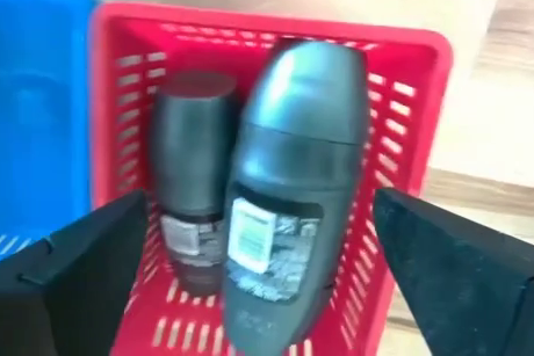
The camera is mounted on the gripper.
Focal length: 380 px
The straight-line distance between the gripper tips and the red tray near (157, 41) is 8.6 cm.
